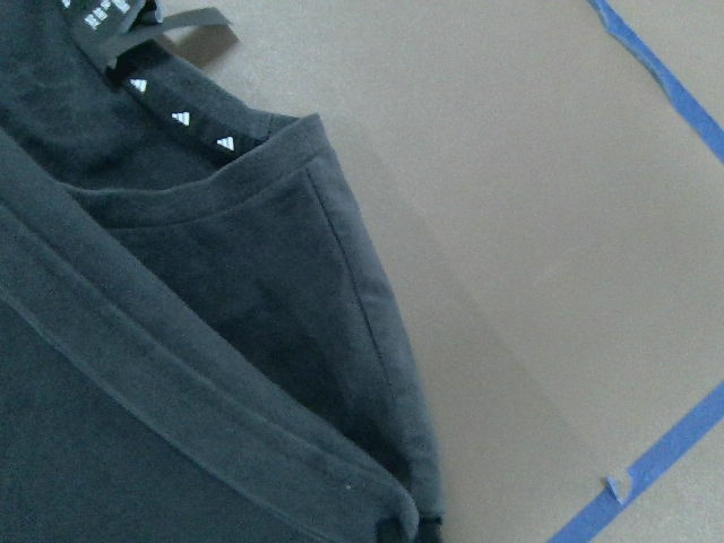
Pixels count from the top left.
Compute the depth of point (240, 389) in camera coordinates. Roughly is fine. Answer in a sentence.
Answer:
Its depth is about 173mm.
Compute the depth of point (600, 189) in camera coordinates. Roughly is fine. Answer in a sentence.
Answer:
Its depth is about 215mm.
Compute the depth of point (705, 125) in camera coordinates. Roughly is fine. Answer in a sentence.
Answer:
Its depth is about 221mm.
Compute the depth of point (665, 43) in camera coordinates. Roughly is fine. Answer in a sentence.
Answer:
Its depth is about 226mm.
